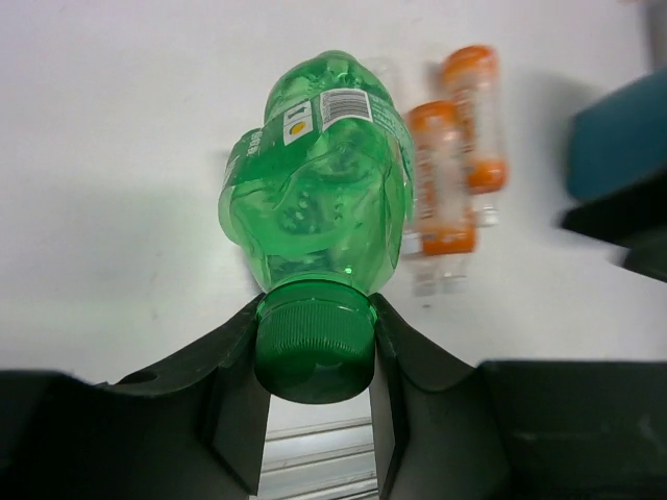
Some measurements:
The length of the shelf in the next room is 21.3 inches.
[request] For this image, is the point at column 257, row 19 less than 29 centimeters away from the camera? Reply YES or NO.
[reply] NO
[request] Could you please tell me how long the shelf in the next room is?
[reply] The shelf in the next room is 21.3 inches long.
[request] the depth at the point at column 178, row 160 in cm? Just the number.
[reply] 38.0
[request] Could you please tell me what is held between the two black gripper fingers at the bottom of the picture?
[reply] A crumpled green plastic bottle
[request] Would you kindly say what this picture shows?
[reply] A black gripper is holding a crumpled green plastic bottle by its cap above a pale surface, with some orange and clear items lying behind it.
[request] Who's closer to the camera, the crumpled green bottle near column 318, row 193 or the point at column 115, row 198?
[reply] crumpled green bottle near column 318, row 193
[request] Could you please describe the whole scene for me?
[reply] A crumpled green bottle with a label and barcode is gripped at its capped end by two black gripper fingers. Behind it, blurry orange and clear items lie on a whitish surface. A teal object and a dark shape are partly visible at the right edge.
[request] How far away from the viewer does the point at column 526, row 164 sit in cm? Just the number.
[reply] 57.7
